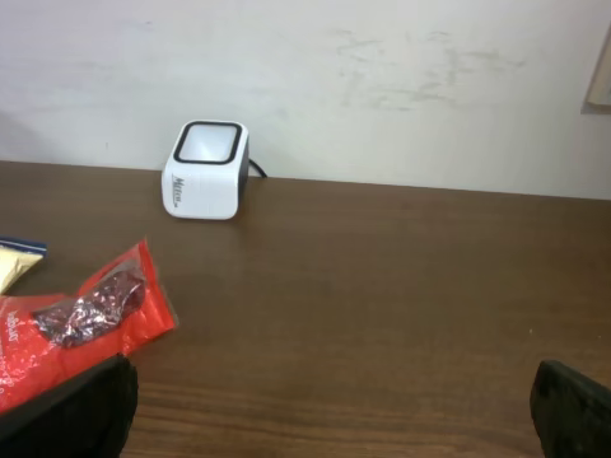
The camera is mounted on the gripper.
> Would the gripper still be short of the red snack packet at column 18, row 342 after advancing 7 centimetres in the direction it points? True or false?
true
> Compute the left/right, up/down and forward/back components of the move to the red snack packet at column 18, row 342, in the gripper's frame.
left: 20.9 centimetres, down: 11.1 centimetres, forward: 14.1 centimetres
